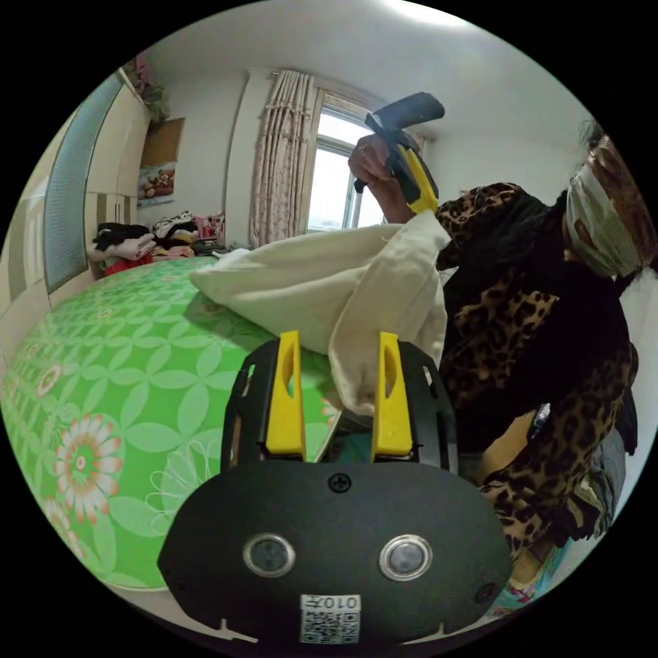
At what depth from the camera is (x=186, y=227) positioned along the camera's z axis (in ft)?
4.601

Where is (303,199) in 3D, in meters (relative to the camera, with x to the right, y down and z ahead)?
(-0.357, -1.768, 2.132)

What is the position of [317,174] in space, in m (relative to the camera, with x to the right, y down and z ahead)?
(-0.203, -2.388, 2.259)

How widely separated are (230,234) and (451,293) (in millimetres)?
2395

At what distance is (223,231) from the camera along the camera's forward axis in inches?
72.77

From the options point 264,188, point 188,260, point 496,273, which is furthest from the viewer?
point 264,188

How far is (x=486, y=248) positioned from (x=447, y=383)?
0.244 meters

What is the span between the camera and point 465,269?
28.5 cm

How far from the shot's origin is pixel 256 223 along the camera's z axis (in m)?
1.850

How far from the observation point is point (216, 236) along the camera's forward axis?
72.25 inches

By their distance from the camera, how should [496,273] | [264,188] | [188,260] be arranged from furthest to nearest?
[264,188] > [188,260] > [496,273]

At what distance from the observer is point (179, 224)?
1316mm

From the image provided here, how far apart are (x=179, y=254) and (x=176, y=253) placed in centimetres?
3.6

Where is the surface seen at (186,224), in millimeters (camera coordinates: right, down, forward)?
(-1427, -1095, 1385)

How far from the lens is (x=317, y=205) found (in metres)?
2.507

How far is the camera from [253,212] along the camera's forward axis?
71.47 inches

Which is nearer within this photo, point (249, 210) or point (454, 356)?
point (454, 356)

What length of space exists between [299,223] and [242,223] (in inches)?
29.14

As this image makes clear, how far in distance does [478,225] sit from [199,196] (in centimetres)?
260.9

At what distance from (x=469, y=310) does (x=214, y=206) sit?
2583 millimetres

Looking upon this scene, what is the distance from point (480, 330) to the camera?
0.811 feet

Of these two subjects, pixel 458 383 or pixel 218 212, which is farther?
pixel 218 212
